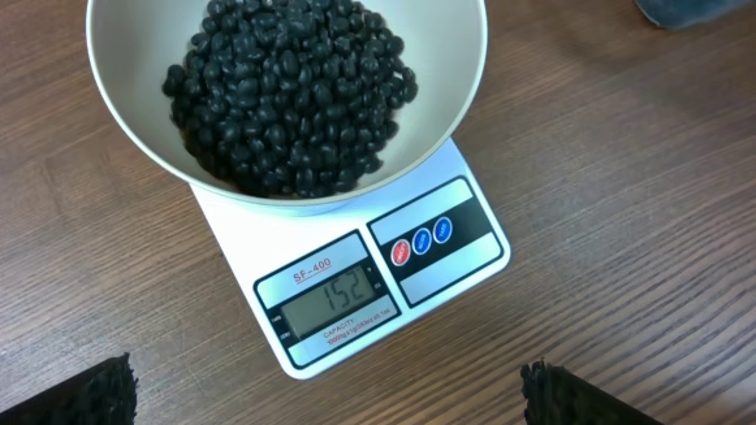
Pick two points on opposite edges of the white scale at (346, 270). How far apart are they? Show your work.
Real size ~ 15.2 cm
Opposite edges: (241, 288), (471, 173)
Size in pixels = sqrt((471 - 241)**2 + (288 - 173)**2) = 257 px
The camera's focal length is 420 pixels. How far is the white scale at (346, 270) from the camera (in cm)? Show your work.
Distance = focal length * real size / size in pixels = 420 * 15.2 / 257 = 24.8 cm
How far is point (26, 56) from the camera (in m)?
0.275
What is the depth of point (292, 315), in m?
0.238
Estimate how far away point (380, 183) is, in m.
0.168
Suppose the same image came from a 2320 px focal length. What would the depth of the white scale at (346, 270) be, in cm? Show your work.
Distance = focal length * real size / size in pixels = 2320 * 15.2 / 257 = 137.2 cm
